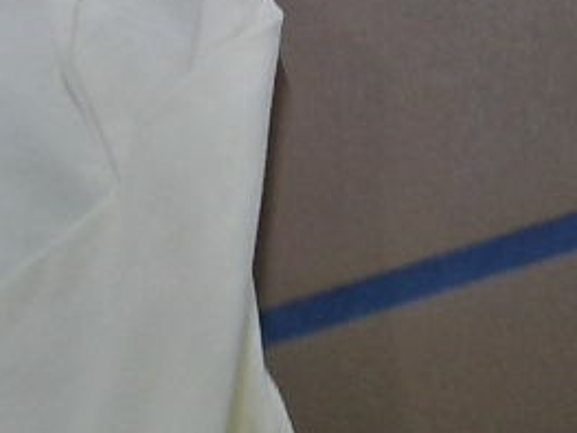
> What's the camera's distance to the surface at (224,313), in centimeters? Roughly is fine. Answer in a sentence.
The surface at (224,313) appears at a camera distance of 27 cm.
> What's the camera's distance to the surface at (470,405), in centimeters? Roughly is fine. Answer in a sentence.
The surface at (470,405) appears at a camera distance of 26 cm.
> What's the camera's distance to the surface at (202,376), in centimeters? Roughly is fine. Answer in a sentence.
The surface at (202,376) appears at a camera distance of 27 cm.
